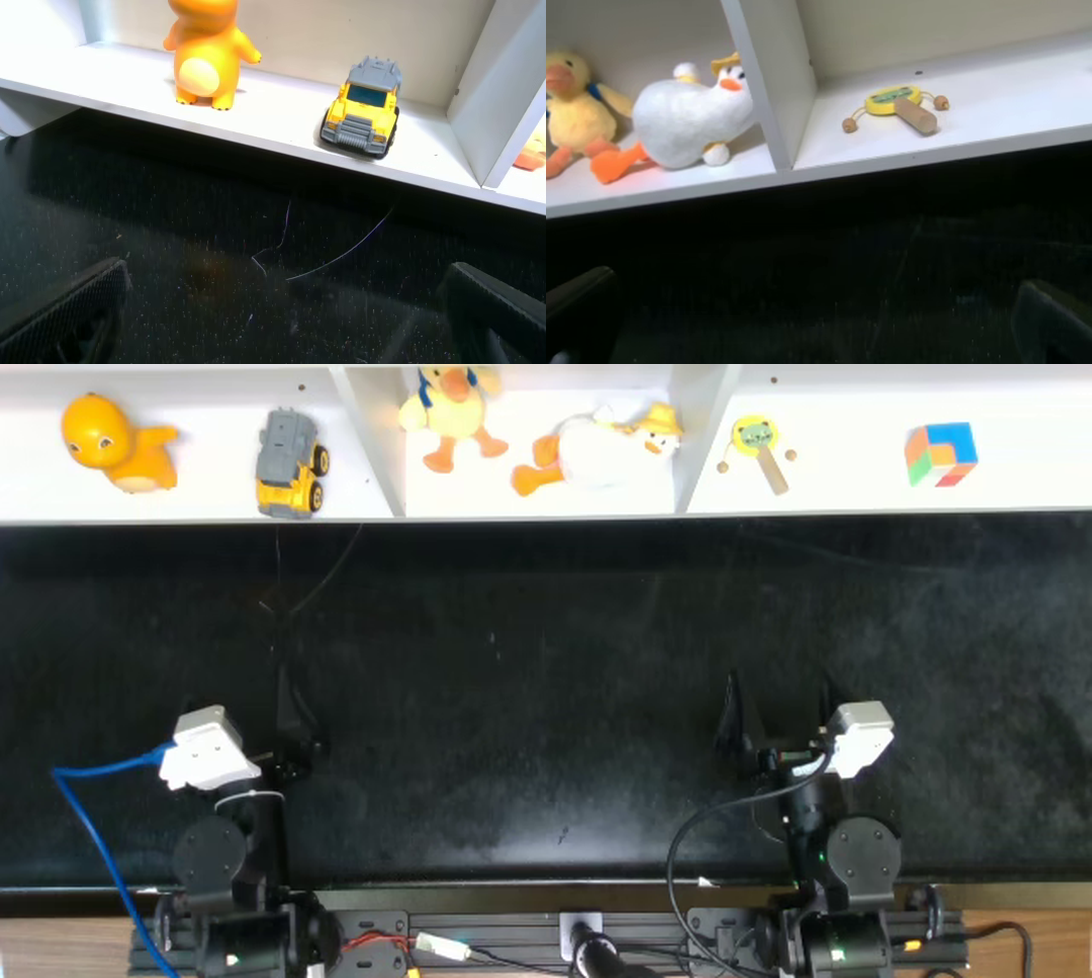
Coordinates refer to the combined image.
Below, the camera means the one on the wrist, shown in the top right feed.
The gripper's remaining advance to be level with the white plush goose located at 687,118 is twenty-four centimetres.
In the gripper's forward direction, the gap from the tips to the small wooden rattle toy located at 899,109 measures twenty-six centimetres.
Centering the tool tip on the yellow plush duck located at 571,111 calls for a sideways translation of twenty-six centimetres left.
The lateral move that lines the hand up with the white plush goose located at 687,118 is eleven centimetres left.
The yellow plush duck located at 571,111 lies ahead of the gripper tips, along the gripper axis, by thirty-two centimetres.
The side of the gripper that the small wooden rattle toy located at 899,109 is on is the right.
